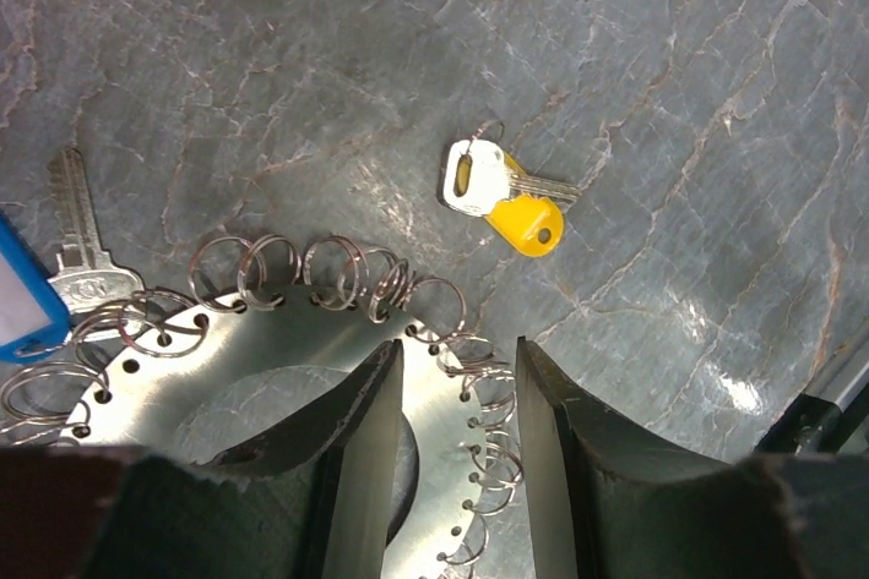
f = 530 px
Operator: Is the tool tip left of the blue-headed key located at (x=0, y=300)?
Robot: no
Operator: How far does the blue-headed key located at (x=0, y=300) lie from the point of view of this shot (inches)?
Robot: 5.4 inches
